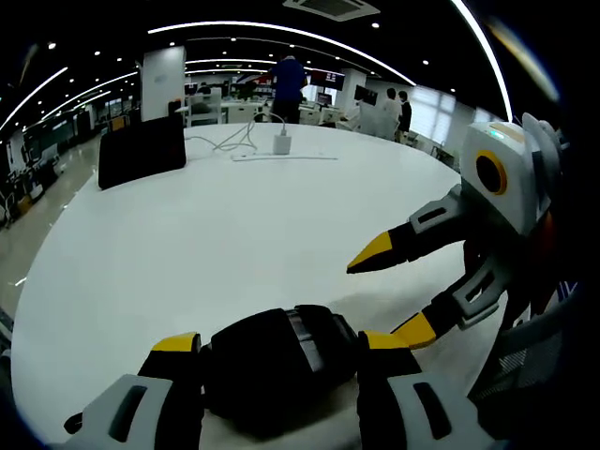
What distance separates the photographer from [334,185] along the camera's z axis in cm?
38.7

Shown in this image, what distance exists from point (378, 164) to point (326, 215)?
0.426m

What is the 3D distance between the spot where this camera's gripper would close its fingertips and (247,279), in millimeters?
89

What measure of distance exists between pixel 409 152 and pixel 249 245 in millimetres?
1245

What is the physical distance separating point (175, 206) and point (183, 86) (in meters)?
5.354

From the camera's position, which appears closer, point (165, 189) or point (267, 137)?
point (165, 189)

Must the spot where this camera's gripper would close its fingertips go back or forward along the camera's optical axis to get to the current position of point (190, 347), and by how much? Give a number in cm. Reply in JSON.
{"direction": "back", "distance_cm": 3.8}

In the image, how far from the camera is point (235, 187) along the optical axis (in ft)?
1.088

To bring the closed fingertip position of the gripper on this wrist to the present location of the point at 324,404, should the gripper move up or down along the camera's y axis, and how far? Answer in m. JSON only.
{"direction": "down", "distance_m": 0.067}

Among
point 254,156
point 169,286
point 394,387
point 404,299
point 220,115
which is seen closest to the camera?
point 394,387

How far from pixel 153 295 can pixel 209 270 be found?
0.066 meters

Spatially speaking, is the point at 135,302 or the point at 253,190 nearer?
the point at 135,302

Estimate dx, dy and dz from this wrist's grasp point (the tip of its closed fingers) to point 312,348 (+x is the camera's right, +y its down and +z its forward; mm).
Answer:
(6, -14, -45)

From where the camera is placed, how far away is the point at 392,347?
2.98 inches

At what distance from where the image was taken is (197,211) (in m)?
0.266

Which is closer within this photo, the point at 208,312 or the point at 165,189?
the point at 208,312

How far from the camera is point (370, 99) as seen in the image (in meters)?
2.788

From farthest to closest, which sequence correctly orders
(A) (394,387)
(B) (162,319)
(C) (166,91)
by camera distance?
(C) (166,91), (B) (162,319), (A) (394,387)

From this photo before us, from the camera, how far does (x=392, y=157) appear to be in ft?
2.391

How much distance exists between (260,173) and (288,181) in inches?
2.42

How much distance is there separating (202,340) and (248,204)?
0.204 m

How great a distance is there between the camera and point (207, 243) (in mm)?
221

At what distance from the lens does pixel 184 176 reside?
349 millimetres

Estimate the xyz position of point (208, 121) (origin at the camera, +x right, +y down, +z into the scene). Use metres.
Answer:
(-1.111, -1.585, 2.272)

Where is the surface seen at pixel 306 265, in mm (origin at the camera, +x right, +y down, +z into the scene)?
(18, 32, 214)

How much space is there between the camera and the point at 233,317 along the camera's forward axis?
0.158 meters

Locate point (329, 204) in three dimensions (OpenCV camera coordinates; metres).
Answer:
(0.066, -0.052, 0.322)
